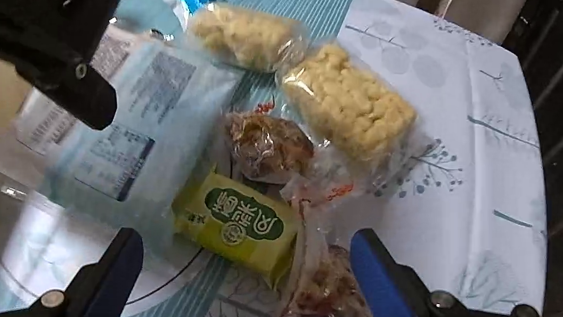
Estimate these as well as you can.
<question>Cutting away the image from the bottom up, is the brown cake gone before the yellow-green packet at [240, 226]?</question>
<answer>no</answer>
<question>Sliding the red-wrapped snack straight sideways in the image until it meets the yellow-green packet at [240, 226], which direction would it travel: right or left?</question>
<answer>left</answer>
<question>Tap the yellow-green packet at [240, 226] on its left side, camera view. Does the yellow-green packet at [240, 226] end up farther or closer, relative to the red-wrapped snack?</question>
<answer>closer</answer>
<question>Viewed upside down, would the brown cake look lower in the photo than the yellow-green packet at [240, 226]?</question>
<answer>yes</answer>
